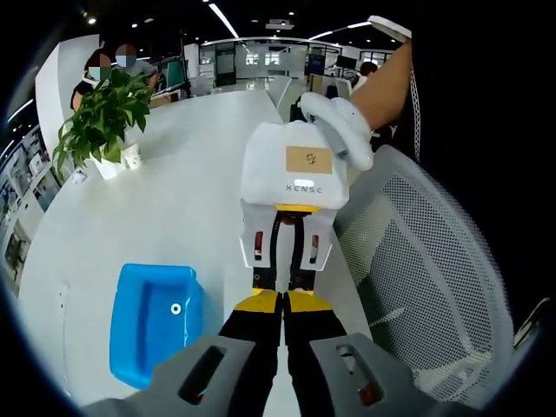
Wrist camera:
the tan sticker camera range - 4 inches
the blue container camera range - 7 inches
the tan sticker major axis length - 1 inch
dist the tan sticker at (301,160) to the blue container at (157,312) - 10 inches
